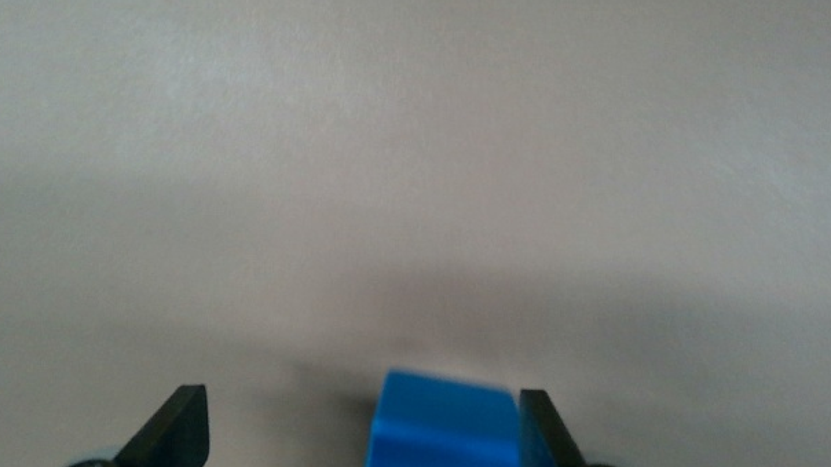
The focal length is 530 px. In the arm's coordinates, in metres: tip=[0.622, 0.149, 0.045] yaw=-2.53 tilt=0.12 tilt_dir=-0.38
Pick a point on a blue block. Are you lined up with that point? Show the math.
Blue block: at (443, 453)
Where the gripper would land: (383, 358)
Error right in the picture: about 0.023 m
Error up in the picture: about -0.016 m
Picture right, in the arm's axes = (cos(yaw), sin(yaw)) = (cos(-2.53), sin(-2.53)) = (-0.819, -0.574)
Picture up, in the arm's axes = (-sin(yaw), cos(yaw)) = (0.574, -0.819)
Move = error right * picture right + error up * picture up = 0.023 * (-0.819, -0.574) + (-0.016) * (0.574, -0.819) = (-0.028, 0.000) m
Target = tip + move = (0.622, 0.149) + (-0.028, 0.000) = (0.594, 0.149) m
Length of the move = sqrt((-0.028)^2 + 0.000^2) = 0.028 m
Lined up (within 0.02 m)? 0.028 >= 0.02, so no
